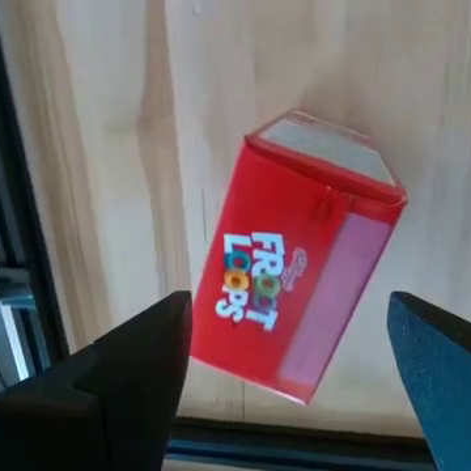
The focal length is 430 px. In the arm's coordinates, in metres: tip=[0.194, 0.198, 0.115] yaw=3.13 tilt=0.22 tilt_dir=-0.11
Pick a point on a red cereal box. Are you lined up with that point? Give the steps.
Red cereal box: at (295, 280)
Where the gripper would land: (297, 310)
Gap right in the image ≈ -0.001 m
Gap up in the image ≈ 0.009 m
Image right, in the arm's axes = (cos(yaw), sin(yaw)) = (cos(3.13), sin(3.13)) = (-1.000, 0.012)
Image up, in the arm's axes = (-sin(yaw), cos(yaw)) = (-0.012, -1.000)
Move = gap right · image right + gap up · image up = -0.001 · (-1.000, 0.012) + 0.009 · (-0.012, -1.000) = (0.001, -0.009) m
New position = tip + move = (0.194, 0.198) + (0.001, -0.009) = (0.195, 0.189) m
Distance to move = √(0.001² + (-0.009)²) = 0.009 m
Lined up (within 0.02 m)? 0.009 < 0.02, so yes
